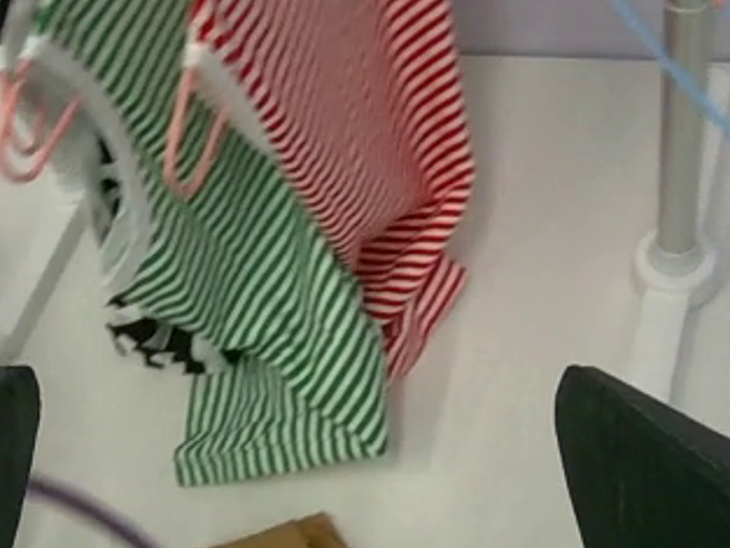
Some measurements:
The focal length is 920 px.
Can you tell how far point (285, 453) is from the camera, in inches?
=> 24.2 in
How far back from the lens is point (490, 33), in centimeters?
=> 81.7 cm
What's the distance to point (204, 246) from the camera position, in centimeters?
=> 54.7 cm
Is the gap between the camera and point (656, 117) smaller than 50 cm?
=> no
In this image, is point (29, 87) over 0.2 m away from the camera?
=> yes
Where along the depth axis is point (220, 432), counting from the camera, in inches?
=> 26.0 in
